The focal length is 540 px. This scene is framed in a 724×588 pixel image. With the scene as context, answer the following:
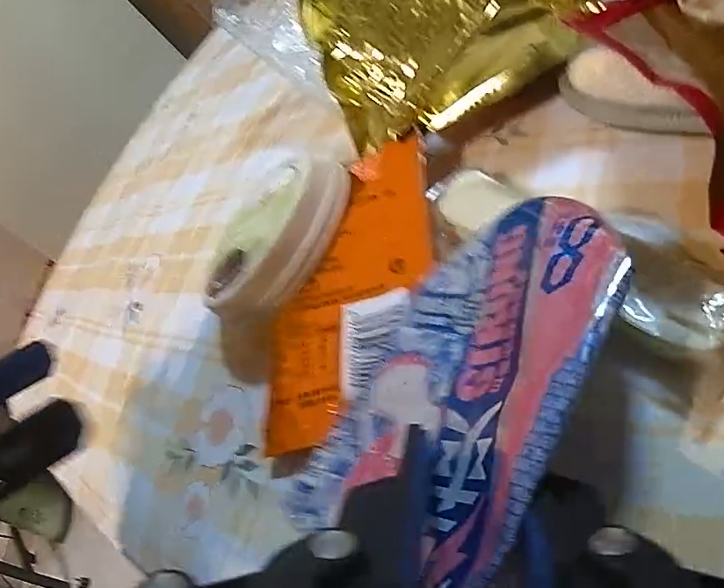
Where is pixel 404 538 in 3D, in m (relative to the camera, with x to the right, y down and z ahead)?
(0.006, 0.040, 0.083)

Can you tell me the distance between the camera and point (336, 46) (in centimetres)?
22.8

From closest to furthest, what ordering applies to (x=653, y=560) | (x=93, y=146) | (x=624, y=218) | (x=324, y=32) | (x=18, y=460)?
(x=653, y=560)
(x=18, y=460)
(x=624, y=218)
(x=324, y=32)
(x=93, y=146)

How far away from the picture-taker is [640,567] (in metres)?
0.07

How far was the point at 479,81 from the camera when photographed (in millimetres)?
195

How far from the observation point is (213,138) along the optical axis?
416mm

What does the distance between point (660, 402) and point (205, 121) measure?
43.9 cm

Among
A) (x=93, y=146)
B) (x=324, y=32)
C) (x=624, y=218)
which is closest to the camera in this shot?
(x=624, y=218)

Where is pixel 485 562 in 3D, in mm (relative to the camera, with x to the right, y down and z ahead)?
(22, 53, 95)

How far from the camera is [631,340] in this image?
135 millimetres

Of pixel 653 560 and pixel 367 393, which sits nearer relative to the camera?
pixel 653 560

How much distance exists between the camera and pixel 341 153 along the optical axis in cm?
27.7

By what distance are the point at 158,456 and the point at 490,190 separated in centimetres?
19.9

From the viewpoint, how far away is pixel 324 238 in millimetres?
208

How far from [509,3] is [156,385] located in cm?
25.0

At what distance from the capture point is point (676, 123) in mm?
154

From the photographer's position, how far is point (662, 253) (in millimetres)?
133

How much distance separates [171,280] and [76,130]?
0.76 m

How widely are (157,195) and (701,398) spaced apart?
1.388 feet

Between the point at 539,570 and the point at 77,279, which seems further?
the point at 77,279

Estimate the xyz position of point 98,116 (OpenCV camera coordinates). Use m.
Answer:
(-0.512, -0.330, 0.902)

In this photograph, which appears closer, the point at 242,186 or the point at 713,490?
the point at 713,490

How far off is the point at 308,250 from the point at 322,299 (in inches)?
0.80
